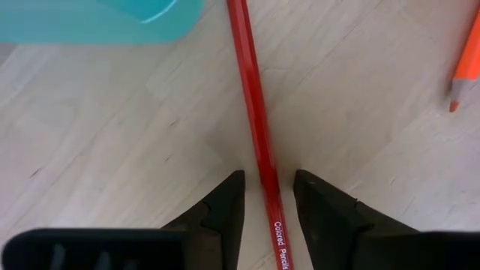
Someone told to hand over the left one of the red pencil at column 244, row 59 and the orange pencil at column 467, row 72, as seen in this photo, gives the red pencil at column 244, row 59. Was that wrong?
No.

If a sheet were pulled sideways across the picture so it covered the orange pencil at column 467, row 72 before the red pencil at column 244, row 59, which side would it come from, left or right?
Right.

